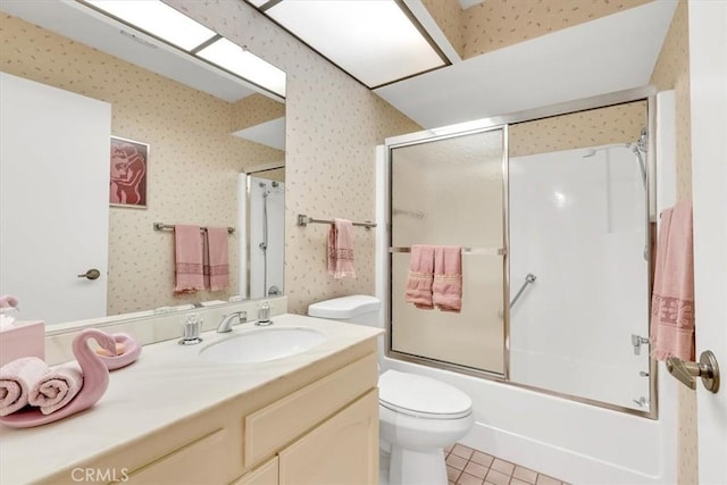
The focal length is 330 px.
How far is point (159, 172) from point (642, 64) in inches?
96.8

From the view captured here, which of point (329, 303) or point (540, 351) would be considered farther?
point (540, 351)

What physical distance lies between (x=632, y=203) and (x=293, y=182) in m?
2.21

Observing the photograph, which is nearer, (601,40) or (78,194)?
(78,194)

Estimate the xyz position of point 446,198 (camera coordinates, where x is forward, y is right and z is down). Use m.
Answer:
(2.10, 0.54, -0.29)

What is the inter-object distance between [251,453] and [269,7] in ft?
5.46

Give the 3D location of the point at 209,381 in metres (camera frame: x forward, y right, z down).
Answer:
(0.74, -0.35, 0.31)

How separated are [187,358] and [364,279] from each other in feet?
4.27

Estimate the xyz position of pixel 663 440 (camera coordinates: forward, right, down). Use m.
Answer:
(1.37, 1.26, 0.83)

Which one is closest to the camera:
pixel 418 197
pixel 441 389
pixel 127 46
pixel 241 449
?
pixel 241 449

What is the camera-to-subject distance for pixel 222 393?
674mm

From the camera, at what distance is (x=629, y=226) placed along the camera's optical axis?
218 centimetres

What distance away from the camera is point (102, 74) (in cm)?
99

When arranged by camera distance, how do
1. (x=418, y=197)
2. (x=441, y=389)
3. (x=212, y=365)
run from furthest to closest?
(x=418, y=197)
(x=441, y=389)
(x=212, y=365)

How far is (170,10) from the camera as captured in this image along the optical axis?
1.16m

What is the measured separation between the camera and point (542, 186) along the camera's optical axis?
8.09ft

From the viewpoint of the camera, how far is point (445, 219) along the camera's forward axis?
6.88ft

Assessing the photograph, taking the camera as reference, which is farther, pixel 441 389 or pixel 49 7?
pixel 441 389

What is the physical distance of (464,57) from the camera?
183 cm

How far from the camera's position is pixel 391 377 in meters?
1.65

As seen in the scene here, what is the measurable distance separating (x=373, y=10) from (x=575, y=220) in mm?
1956

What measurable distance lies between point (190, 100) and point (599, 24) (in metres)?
1.83

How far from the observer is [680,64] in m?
1.32
